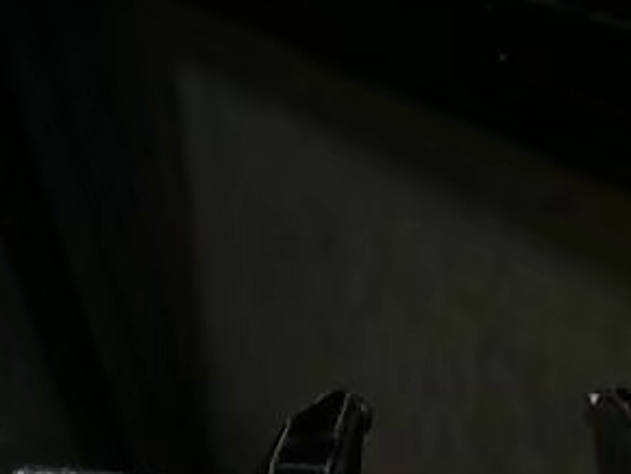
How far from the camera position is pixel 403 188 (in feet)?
1.351

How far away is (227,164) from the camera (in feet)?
1.800

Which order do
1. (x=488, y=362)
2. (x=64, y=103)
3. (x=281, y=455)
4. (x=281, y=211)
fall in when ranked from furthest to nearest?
(x=64, y=103)
(x=281, y=211)
(x=488, y=362)
(x=281, y=455)

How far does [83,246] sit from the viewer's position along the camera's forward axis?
0.726 meters

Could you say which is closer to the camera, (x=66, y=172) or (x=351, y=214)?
(x=351, y=214)

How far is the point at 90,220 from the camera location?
0.722 meters

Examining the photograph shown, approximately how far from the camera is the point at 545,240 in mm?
344

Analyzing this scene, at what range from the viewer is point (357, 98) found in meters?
0.413

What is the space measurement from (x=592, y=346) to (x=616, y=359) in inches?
0.48

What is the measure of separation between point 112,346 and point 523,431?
1.505ft

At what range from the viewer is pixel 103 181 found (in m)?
0.706

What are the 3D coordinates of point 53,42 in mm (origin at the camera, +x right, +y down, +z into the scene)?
(-179, -133, 653)

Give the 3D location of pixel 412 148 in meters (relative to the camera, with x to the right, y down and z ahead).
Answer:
(0.043, -0.038, 0.394)

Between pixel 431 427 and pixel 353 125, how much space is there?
0.166 meters

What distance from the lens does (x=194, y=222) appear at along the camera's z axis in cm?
62.5

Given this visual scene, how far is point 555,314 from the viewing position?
13.97 inches

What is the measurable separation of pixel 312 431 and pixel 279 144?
0.401 metres

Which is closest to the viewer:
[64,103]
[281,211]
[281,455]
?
[281,455]

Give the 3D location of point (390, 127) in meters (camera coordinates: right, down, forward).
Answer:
(0.034, -0.049, 0.402)

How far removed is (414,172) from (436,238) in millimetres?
32

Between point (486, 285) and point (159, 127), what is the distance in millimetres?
297

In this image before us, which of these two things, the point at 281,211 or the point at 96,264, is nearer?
the point at 281,211
